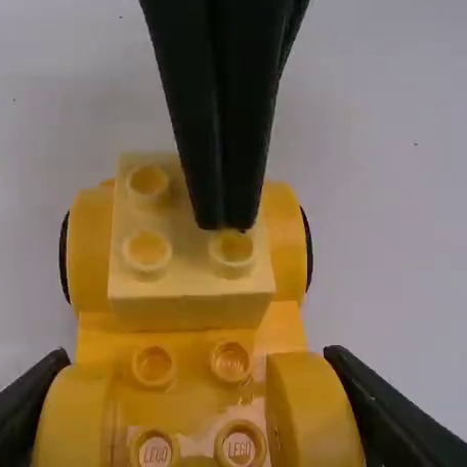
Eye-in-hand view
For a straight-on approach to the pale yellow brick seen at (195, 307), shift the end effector 0 inches left and 1 inch up.
